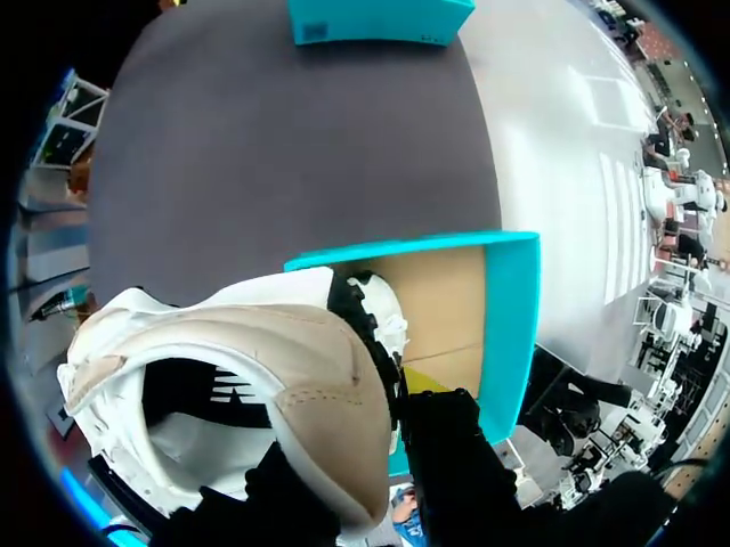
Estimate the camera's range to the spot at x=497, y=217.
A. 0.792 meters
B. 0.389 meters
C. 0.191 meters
B

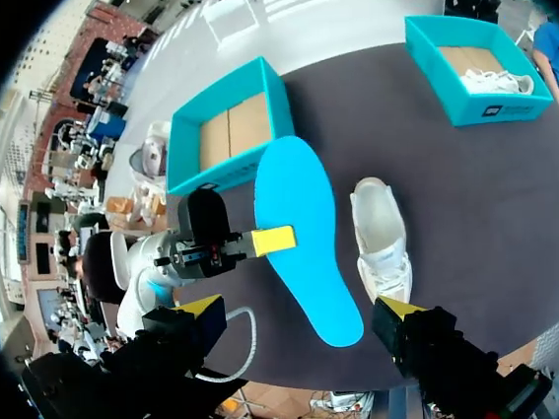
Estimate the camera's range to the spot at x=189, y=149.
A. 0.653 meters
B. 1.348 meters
A

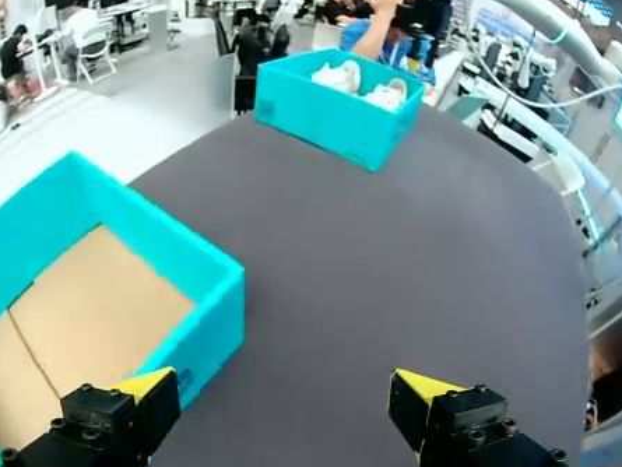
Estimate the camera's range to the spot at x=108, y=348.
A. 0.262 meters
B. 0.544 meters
A

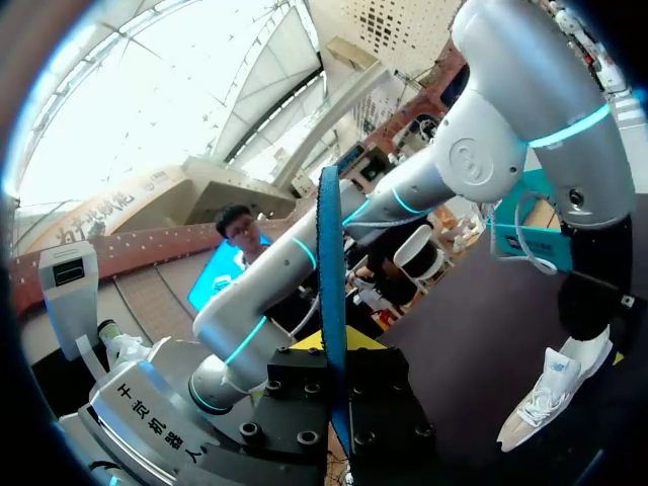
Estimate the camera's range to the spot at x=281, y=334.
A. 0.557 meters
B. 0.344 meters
B

